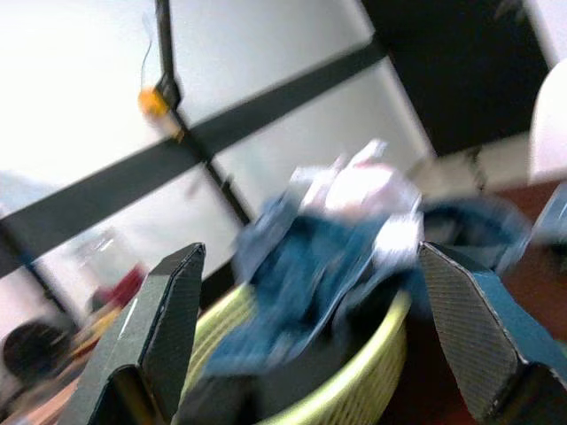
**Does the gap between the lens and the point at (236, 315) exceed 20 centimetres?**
Yes.

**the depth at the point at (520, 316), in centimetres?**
Roughly 7.3 centimetres.

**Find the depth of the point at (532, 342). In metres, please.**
It's about 0.067 metres away.

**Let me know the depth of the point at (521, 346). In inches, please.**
2.6 inches.

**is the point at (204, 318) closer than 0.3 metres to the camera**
No.

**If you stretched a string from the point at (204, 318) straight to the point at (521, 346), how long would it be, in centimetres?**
Around 42.6 centimetres, point to point.

